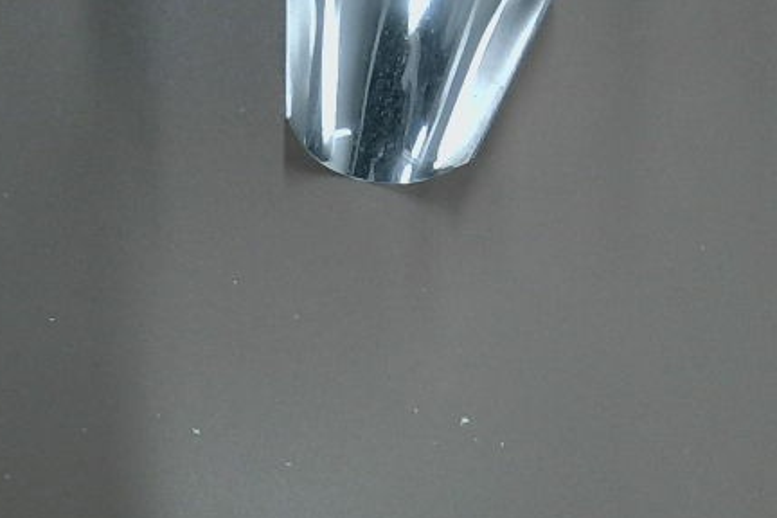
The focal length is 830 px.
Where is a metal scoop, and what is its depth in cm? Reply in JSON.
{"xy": [427, 31], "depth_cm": 28.9}
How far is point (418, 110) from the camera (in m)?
0.30
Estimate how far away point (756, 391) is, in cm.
32.6
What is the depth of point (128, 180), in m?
0.31
